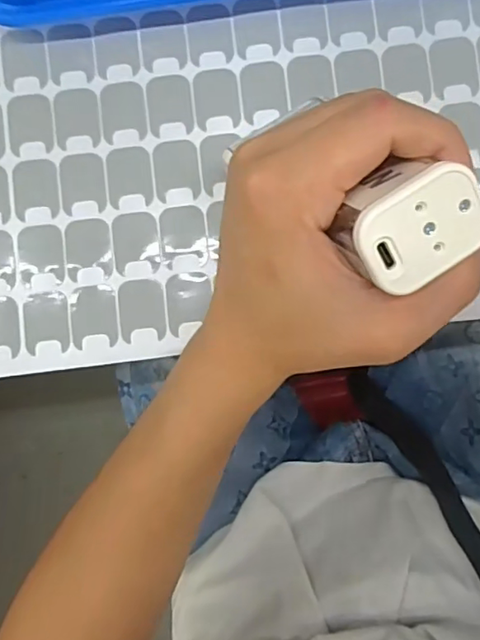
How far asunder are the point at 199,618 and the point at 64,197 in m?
0.34

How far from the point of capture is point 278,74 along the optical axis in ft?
0.97

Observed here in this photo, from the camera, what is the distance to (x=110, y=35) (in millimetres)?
304

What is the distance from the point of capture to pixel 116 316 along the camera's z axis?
1.016 ft

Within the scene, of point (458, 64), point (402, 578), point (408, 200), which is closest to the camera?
point (408, 200)

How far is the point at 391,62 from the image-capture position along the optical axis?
0.948 feet

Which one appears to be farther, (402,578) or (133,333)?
(402,578)

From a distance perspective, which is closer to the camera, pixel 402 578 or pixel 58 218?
pixel 58 218

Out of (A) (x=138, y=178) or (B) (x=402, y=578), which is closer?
(A) (x=138, y=178)

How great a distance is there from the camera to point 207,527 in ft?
1.53

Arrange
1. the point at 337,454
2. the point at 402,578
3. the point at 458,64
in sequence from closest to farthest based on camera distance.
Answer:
the point at 458,64 < the point at 402,578 < the point at 337,454

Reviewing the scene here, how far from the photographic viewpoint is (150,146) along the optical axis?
30.5 centimetres

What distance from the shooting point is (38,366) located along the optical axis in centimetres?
31.4

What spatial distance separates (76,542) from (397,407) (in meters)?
0.31

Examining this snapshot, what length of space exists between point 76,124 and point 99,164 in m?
0.03

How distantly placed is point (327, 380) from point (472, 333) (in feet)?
0.71

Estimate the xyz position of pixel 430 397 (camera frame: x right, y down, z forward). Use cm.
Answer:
(16.3, 6.5, 46.9)

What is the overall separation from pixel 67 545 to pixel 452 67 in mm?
304

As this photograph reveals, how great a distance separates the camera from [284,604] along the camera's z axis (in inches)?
16.27

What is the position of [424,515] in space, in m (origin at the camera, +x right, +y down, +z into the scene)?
(0.143, 0.149, 0.434)

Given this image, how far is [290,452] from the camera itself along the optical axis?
18.78 inches

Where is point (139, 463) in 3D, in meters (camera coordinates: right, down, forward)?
(-0.040, 0.057, 0.236)

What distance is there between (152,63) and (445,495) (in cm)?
36.5
